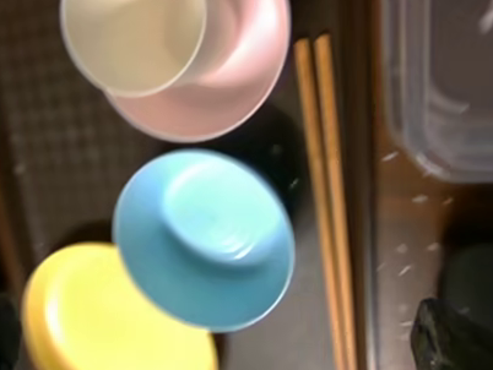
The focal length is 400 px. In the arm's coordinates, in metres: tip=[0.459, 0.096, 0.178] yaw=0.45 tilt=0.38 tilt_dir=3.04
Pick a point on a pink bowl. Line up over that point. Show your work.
Pink bowl: at (196, 110)
Going straight down, the gripper lands at: (301, 179)
Gap right in the picture ≈ -0.068 m
Gap up in the picture ≈ 0.044 m
Picture right, in the arm's axes = (cos(yaw), sin(yaw)) = (cos(0.45), sin(0.45)) = (0.900, 0.435)
Picture up, in the arm's axes = (-sin(yaw), cos(yaw)) = (-0.435, 0.900)
Move = gap right · picture right + gap up · picture up = -0.068 · (0.900, 0.435) + 0.044 · (-0.435, 0.900) = (-0.080, 0.010) m
Goal = tip + move = (0.459, 0.096) + (-0.080, 0.010) = (0.379, 0.106) m
Distance to move = √((-0.080)² + 0.010²) = 0.081 m
Lined up already (within 0.02 m)? 0.081 ≥ 0.02, so no
